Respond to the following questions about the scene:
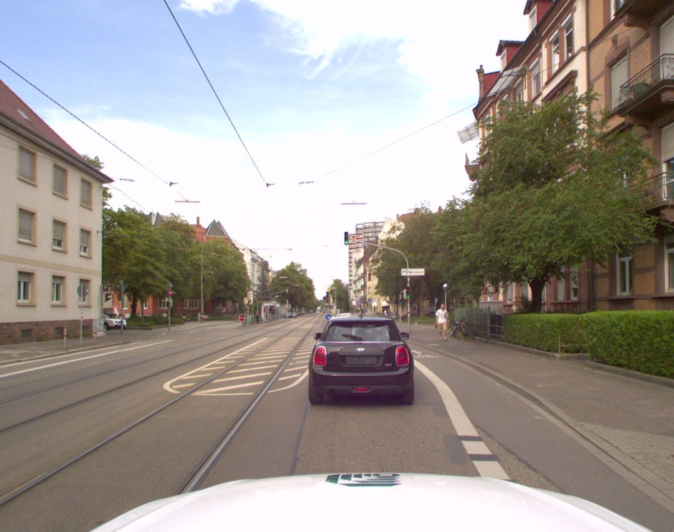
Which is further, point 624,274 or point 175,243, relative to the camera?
point 175,243

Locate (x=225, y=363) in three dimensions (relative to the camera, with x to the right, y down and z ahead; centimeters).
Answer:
(-342, 299, 1388)

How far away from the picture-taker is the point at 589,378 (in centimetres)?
864

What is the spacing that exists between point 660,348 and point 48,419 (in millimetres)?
10053

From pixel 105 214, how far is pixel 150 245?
1441 centimetres

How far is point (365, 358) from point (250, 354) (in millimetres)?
10732

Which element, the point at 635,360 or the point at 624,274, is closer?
the point at 635,360

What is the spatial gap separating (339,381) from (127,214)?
37.2 metres

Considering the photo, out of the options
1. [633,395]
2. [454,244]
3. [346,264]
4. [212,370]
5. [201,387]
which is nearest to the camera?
[633,395]

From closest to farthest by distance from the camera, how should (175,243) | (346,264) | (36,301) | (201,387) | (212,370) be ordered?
1. (201,387)
2. (212,370)
3. (36,301)
4. (175,243)
5. (346,264)

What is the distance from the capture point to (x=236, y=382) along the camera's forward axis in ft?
32.6

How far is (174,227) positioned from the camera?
72012mm

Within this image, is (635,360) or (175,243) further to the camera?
(175,243)

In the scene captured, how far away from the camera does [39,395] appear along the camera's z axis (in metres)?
8.80

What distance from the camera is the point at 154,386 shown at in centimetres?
959

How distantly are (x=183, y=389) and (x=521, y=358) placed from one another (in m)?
9.01

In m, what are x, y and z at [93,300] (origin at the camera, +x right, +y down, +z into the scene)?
(-15.30, 2.25, 29.03)

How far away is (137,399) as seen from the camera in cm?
823

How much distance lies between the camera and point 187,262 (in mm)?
67368

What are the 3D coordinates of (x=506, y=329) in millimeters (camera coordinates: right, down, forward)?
(6111, 2253, 15702)

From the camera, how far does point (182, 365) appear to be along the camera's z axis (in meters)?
13.4

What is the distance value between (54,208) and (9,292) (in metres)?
5.76

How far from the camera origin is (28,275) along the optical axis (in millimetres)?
23253
